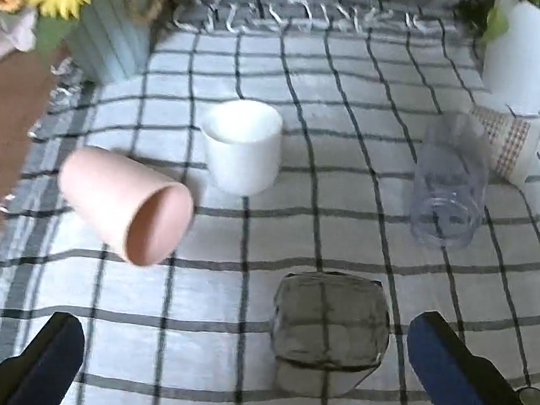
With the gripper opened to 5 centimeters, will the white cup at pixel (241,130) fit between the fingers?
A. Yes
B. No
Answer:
B. No
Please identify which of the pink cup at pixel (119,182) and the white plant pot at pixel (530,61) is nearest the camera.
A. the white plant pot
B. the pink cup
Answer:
B. the pink cup
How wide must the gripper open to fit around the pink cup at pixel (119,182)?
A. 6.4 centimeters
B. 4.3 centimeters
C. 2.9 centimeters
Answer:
A. 6.4 centimeters
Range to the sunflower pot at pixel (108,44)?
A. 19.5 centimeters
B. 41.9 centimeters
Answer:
B. 41.9 centimeters
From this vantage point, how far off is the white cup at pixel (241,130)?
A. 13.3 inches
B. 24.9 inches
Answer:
A. 13.3 inches
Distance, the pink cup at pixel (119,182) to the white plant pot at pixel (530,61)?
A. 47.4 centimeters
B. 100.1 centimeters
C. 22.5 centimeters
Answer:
A. 47.4 centimeters
